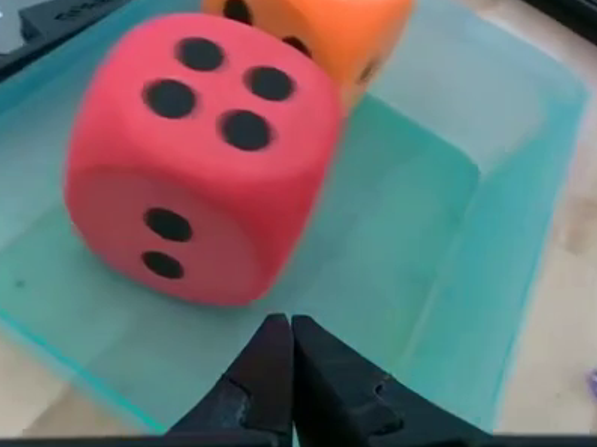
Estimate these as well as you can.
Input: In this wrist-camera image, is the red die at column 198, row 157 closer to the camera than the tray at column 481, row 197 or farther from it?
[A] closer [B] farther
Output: A
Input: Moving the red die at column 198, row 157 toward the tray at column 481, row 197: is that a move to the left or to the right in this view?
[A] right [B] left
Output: A
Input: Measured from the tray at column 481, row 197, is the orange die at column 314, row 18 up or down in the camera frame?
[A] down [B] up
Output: B
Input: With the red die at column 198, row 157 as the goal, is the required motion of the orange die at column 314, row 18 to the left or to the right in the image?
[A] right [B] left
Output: B
